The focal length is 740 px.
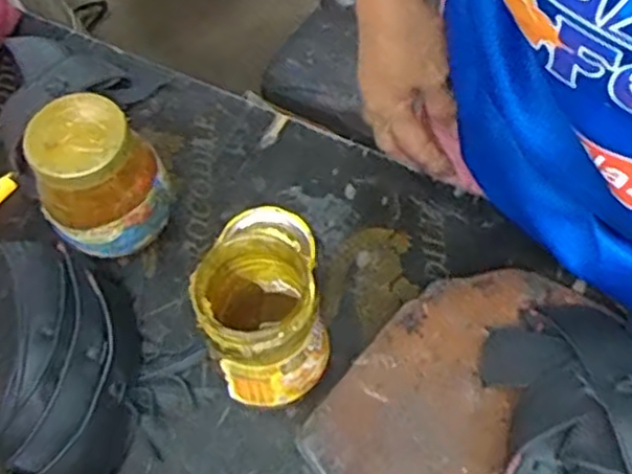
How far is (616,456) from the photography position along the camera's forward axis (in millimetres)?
324

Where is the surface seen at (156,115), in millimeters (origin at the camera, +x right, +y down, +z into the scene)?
(-111, -84, 511)

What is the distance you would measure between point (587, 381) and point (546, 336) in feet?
0.131

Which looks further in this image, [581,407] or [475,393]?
[475,393]

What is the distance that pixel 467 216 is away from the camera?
0.462m

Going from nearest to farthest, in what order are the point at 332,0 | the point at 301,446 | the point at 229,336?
the point at 229,336 < the point at 301,446 < the point at 332,0

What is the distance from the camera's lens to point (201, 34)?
5.112 feet

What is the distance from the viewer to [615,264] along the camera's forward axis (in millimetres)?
345

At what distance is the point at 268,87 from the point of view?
2.672 feet

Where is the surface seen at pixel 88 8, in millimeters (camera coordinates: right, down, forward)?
(-484, -485, 1576)

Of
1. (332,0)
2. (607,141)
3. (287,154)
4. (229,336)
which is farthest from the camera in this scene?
(332,0)

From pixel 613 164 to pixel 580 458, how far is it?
0.520ft

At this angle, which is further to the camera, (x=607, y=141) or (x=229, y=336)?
(x=229, y=336)

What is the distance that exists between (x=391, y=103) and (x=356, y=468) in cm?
24.0

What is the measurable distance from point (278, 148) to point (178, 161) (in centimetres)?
6.7

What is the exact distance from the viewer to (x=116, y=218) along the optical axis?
410 millimetres

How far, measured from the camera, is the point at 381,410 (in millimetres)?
386

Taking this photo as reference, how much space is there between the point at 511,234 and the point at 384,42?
0.144m

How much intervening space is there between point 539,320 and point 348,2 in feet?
1.801

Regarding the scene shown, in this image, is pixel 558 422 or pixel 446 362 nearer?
pixel 558 422

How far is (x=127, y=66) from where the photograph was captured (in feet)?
1.732

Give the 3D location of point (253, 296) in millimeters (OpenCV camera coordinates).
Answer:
(-35, 33, 412)

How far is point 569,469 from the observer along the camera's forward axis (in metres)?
0.336
